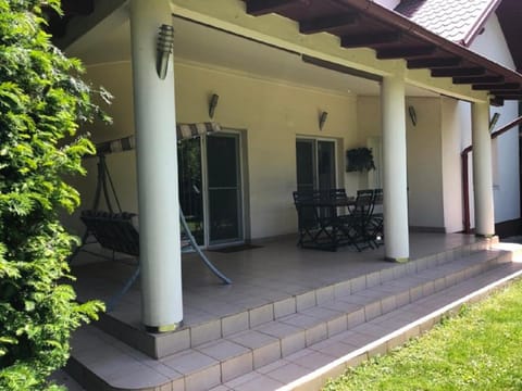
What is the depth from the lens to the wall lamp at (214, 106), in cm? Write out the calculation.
Opposite edges: (215, 93), (209, 117)
Real span across the view ≈ 38.1 cm
Apparent span = sqrt((215 - 209)^2 + (117 - 93)^2) = 25 px
Focal length ≈ 440 px
Depth = focal length * real span / apparent span = 440 * 38.1 / 25 = 670.6 cm
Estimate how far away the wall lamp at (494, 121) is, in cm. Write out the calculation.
Opposite edges: (498, 112), (489, 130)
Real span across the view ≈ 35.6 cm
Apparent span = sqrt((498 - 489)^2 + (130 - 112)^2) = 20 px
Depth = focal length * real span / apparent span = 440 * 35.6 / 20 = 783.2 cm
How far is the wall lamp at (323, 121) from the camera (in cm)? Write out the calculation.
Opposite edges: (325, 110), (320, 130)
Real span across the view ≈ 39.1 cm
Apparent span = sqrt((325 - 320)^2 + (130 - 110)^2) = 21 px
Depth = focal length * real span / apparent span = 440 * 39.1 / 21 = 819.2 cm
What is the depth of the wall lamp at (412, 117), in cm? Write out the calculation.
Opposite edges: (410, 105), (415, 126)
Real span across the view ≈ 40.7 cm
Apparent span = sqrt((415 - 410)^2 + (126 - 105)^2) = 22 px
Depth = focal length * real span / apparent span = 440 * 40.7 / 22 = 814.0 cm
